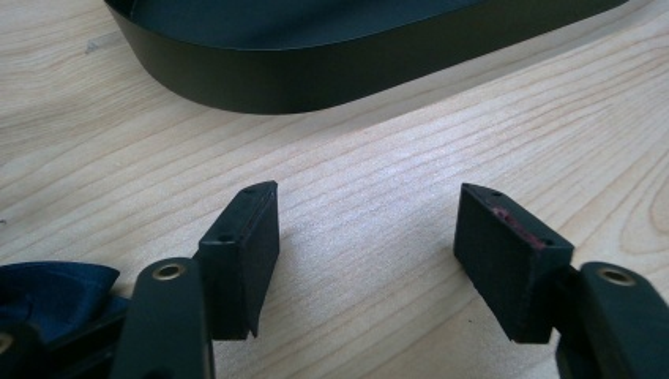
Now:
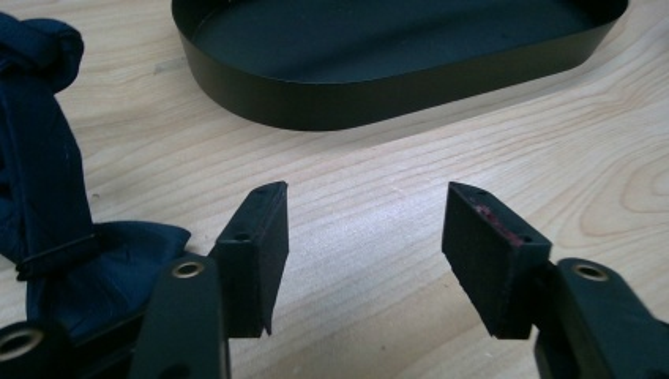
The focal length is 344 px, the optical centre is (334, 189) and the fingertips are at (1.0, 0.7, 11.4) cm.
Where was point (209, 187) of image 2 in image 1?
[151, 199]
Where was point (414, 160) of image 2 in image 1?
[419, 143]
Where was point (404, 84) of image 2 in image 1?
[401, 41]
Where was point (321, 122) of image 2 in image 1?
[296, 101]
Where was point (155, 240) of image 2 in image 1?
[65, 288]
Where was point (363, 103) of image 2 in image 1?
[348, 72]
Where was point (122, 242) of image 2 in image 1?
[23, 292]
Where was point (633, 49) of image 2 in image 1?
out of view
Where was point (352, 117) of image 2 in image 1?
[336, 91]
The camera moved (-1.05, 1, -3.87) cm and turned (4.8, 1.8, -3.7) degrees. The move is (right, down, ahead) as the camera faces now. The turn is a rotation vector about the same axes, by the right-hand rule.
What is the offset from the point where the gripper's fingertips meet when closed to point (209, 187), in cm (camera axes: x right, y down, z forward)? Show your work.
Match in image 1: (151, 199)
Lens distortion: small
With the camera's turn undone = (151, 199) rotated by (-4.8, -1.8, 3.7) degrees = (135, 216)
Disparity in x = 135 - 209 = -74 px
Pixels from centre = 135 - 334 = -199 px
Depth = (focal length × move right - pixels from centre × move ahead) / disparity = (344 × (-1.05) - (-199) × (-3.87)) / (-74) = (-361.2 - 770.13) / (-74) = -1131.33 / (-74) = 15.3 cm
Right of the camera = (x - centre x) × depth / focal length = (209 - 334) × 15.3 / 344 = -5.6 cm
Down from the camera = (y - centre y) × depth / focal length = (187 - 189) × 15.3 / 344 = -0.1 cm
Offset = (right, down, depth) - fingertips = (-5.6, -0.1, 15.3) - (1.0, 0.7, 11.4) = (-6.6, -0.8, 3.9) cm
Between the fingers? no
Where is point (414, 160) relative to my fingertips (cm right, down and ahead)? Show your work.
Match in image 1: (419, 143)
Lens distortion: small
With the camera's turn undone = (419, 143) rotated by (-4.8, -1.8, 3.7) degrees = (409, 177)
Disparity in y = 177 - 160 = 17 px
Pixels from centre = 177 - 189 = -12 px
Depth = (focal length × move down - pixels from centre × move ahead) / disparity = (344 × 1 - (-12) × (-3.87)) / 17 = (344 - 46.44) / 17 = 297.56 / 17 = 17.5 cm
Right of the camera = (x - centre x) × depth / focal length = (414 - 334) × 17.5 / 344 = 4.1 cm
Down from the camera = (y - centre y) × depth / focal length = (160 - 189) × 17.5 / 344 = -1.5 cm
Offset = (right, down, depth) - fingertips = (4.1, -1.5, 17.5) - (1.0, 0.7, 11.4) = (3.1, -2.2, 6.1) cm
Between the fingers? no
